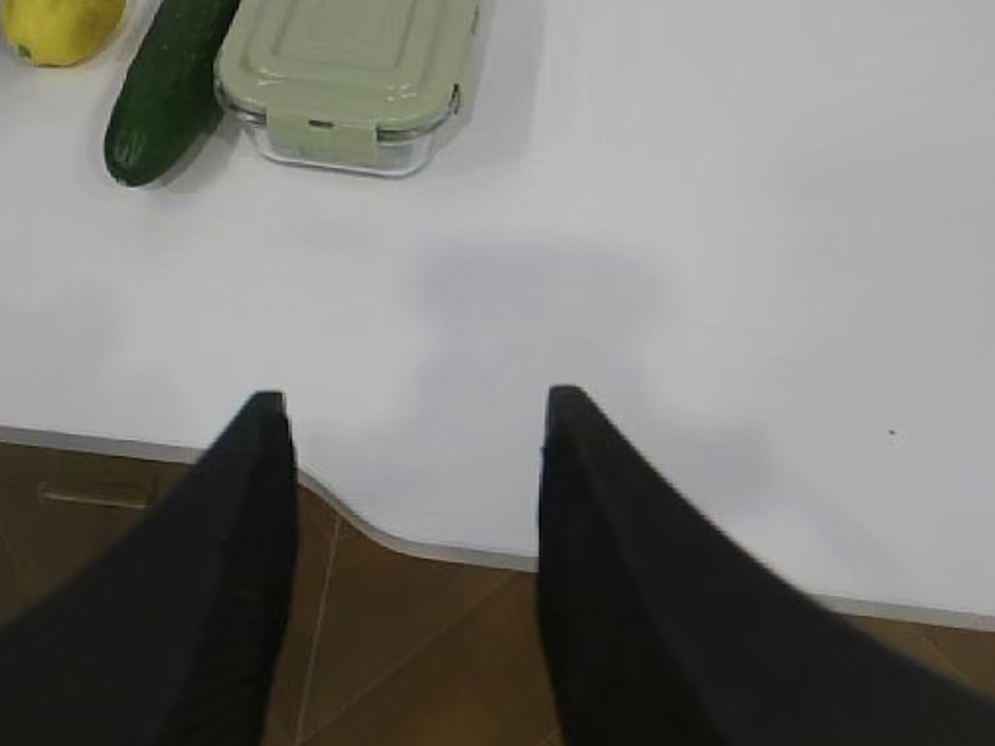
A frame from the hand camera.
the lemon at 64,6 sideways distance from gripper (centimetres) = 16 left
lateral move to align with the cucumber at 164,105 (centimetres) = 10 left
depth reading for the lemon at 64,6 (centimetres) = 46
